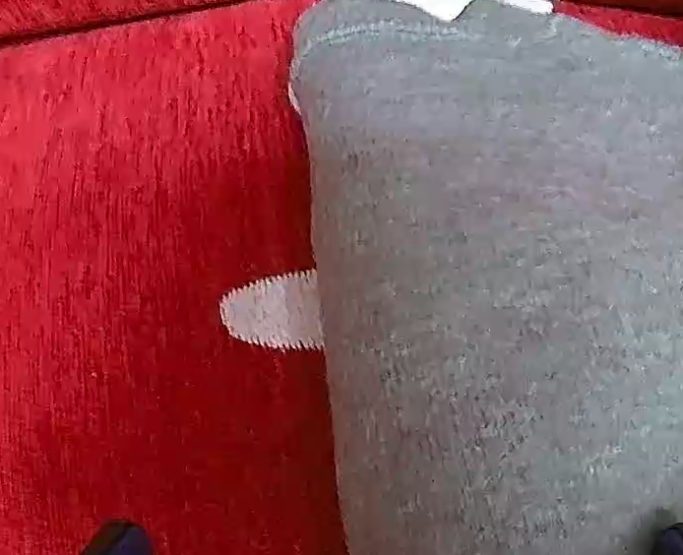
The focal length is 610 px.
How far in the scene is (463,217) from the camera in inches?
5.40

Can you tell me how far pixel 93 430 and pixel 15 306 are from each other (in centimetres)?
5.2

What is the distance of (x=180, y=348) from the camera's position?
163 mm

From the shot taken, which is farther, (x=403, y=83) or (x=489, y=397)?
(x=403, y=83)

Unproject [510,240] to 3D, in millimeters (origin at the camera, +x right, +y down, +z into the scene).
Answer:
(38, -9, 133)

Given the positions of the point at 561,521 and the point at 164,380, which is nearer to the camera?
the point at 561,521

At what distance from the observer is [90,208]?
0.190 metres

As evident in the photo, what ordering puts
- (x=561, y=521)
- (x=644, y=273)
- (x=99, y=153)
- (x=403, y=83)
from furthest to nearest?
(x=99, y=153) → (x=403, y=83) → (x=644, y=273) → (x=561, y=521)

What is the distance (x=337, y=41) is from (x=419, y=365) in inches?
4.19

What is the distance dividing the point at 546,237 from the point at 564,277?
1.1cm

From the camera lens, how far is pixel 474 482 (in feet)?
0.356

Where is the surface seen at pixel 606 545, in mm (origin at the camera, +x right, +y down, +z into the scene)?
(51, 51, 100)

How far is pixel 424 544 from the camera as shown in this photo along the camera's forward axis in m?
0.105

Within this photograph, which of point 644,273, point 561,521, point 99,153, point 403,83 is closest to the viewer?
point 561,521

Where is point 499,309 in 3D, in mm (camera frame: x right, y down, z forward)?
(33, 6, 125)

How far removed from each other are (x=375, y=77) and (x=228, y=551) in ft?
0.430

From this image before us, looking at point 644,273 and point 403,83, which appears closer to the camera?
point 644,273

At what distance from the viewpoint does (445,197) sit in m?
0.140

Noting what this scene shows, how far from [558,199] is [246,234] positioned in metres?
0.091

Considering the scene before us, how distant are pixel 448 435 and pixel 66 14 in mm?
225

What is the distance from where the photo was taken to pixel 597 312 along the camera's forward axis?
0.406 ft

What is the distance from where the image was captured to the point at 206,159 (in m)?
0.198

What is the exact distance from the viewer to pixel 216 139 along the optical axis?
0.203 m
